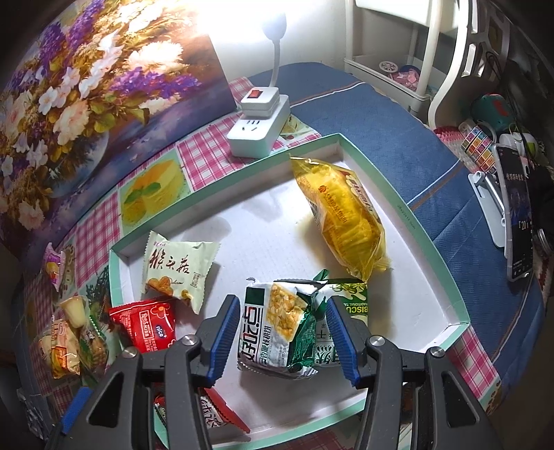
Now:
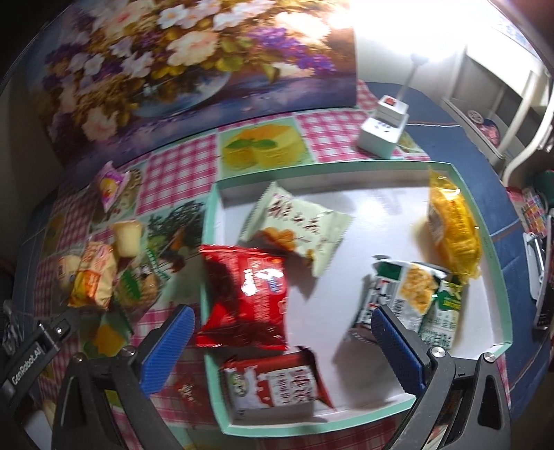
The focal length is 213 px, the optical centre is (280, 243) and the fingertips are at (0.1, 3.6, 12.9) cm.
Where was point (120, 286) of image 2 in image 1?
[80, 353]
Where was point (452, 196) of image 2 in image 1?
[324, 179]
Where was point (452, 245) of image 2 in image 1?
[335, 240]
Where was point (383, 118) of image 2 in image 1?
[251, 115]
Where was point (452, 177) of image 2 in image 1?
[344, 148]
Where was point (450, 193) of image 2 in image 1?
[320, 177]
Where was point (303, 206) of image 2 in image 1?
[174, 248]
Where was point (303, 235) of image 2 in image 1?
[176, 279]
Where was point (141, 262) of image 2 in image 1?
[87, 329]
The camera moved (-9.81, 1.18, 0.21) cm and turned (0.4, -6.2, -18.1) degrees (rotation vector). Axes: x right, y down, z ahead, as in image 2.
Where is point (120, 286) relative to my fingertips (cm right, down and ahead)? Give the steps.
In image 1: (80, 353)
Lens distortion: too large to triangulate
Depth by eye ≈ 17.6 cm
Right of the camera ≈ -17.1 cm
Down from the camera ≈ 4.5 cm
Offset = (right, down, depth) - fingertips = (-17.1, 4.5, 17.6) - (0.1, 3.6, 12.9) = (-17.2, 0.9, 4.7) cm
Would closing now pinch that exact spot? no
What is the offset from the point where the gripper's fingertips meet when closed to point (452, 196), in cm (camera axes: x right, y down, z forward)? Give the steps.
In image 1: (324, 179)
Lens distortion: too large to triangulate
Depth by eye ≈ 14.6 cm
Right of the camera ≈ 15.9 cm
Down from the camera ≈ -4.4 cm
Offset = (right, down, depth) - fingertips = (15.9, -4.4, 14.6) - (0.1, 3.6, 12.9) = (15.8, -8.0, 1.7) cm
Would closing now pinch that exact spot? no
